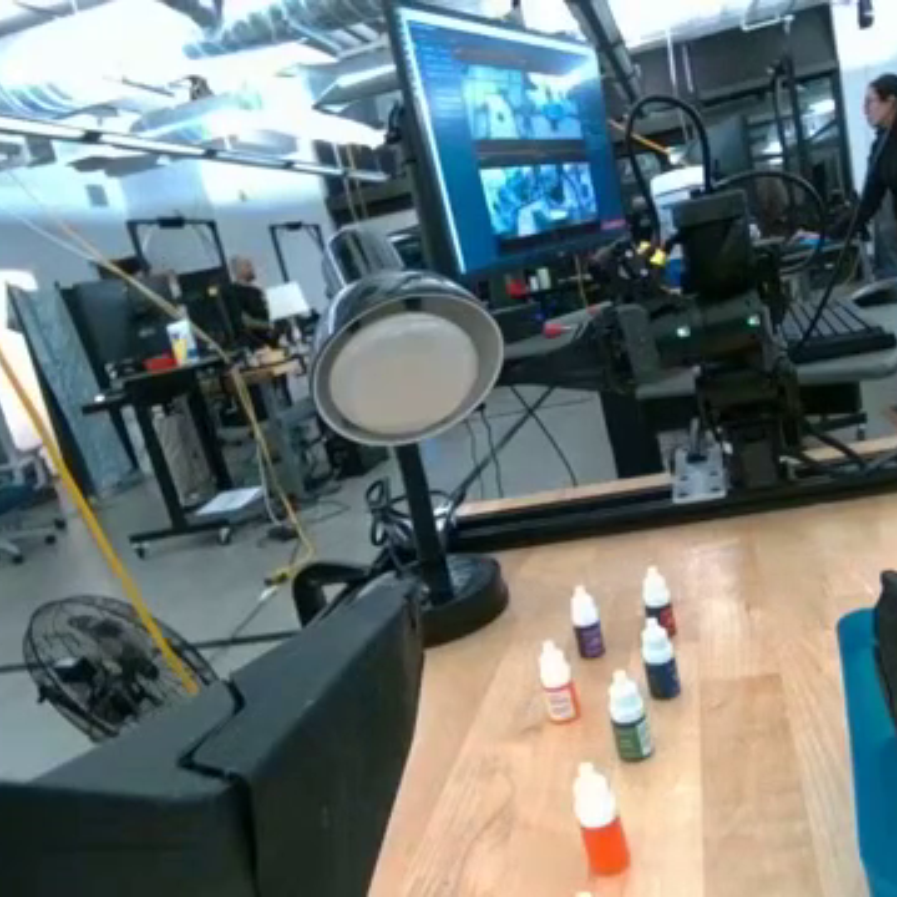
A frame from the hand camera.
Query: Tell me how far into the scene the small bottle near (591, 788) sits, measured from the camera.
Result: Depth: 361 mm.
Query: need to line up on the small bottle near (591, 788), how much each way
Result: Adjust 0 mm left and 208 mm down.
